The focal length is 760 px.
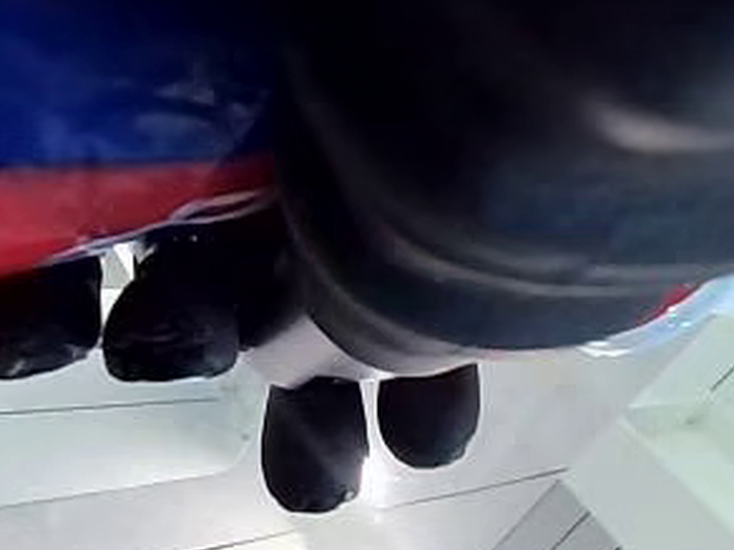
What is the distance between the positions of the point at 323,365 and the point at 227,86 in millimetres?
53

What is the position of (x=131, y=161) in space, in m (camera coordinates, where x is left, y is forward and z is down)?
(0.024, 0.078, -0.012)

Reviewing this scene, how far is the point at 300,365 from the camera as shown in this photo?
0.123 metres

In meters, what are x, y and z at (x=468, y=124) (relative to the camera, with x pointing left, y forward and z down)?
(-0.008, 0.061, -0.012)

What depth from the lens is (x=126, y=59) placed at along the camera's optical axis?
7.4cm

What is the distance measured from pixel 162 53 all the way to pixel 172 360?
65 millimetres

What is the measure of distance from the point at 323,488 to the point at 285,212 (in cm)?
7.8

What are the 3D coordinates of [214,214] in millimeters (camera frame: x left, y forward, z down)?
(18, 88, -7)

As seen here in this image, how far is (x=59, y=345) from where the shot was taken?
13.2cm

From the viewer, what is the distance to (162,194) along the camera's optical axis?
0.267 feet

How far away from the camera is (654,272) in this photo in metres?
0.065

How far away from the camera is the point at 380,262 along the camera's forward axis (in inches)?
3.02

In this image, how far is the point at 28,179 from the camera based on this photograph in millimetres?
71

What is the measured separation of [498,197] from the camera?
0.062 meters

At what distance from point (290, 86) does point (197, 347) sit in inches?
2.54

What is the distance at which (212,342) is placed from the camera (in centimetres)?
12.2

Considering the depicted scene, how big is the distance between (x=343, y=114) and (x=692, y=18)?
1.09 inches

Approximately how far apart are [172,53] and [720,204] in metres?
0.052
